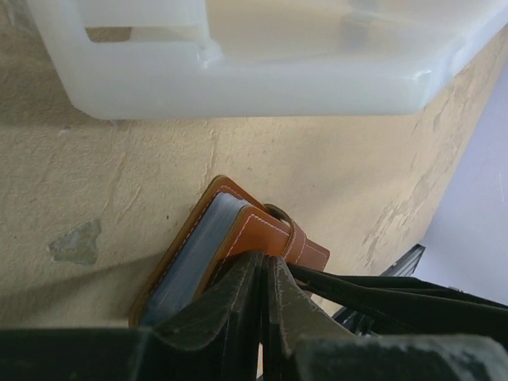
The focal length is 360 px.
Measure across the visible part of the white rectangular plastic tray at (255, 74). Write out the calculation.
Real size ≈ 8.5 cm
Edges: (51, 60), (470, 60)
Size in pixels = 470 − 51 = 419 px
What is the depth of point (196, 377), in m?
0.047
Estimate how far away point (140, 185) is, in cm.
12.2
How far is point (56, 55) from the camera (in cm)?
6.2
